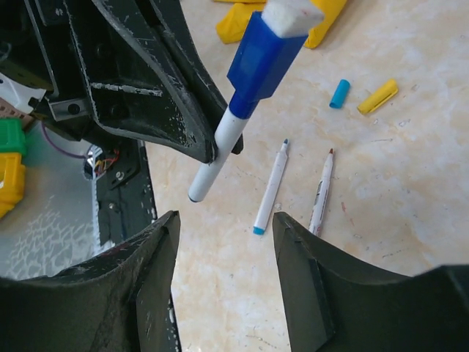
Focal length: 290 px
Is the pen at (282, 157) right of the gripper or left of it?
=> Right.
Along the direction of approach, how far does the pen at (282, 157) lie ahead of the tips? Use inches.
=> 5.6 inches.
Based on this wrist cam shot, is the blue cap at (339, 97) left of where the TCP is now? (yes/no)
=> No.
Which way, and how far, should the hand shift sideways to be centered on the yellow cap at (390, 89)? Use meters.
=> Right 0.157 meters.
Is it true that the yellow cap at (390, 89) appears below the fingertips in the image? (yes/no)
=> No.
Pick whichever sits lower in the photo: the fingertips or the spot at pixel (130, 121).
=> The fingertips.
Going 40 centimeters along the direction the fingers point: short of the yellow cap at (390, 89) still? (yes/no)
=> No.
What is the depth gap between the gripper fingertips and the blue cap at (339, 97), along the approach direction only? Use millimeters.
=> 183 millimeters.
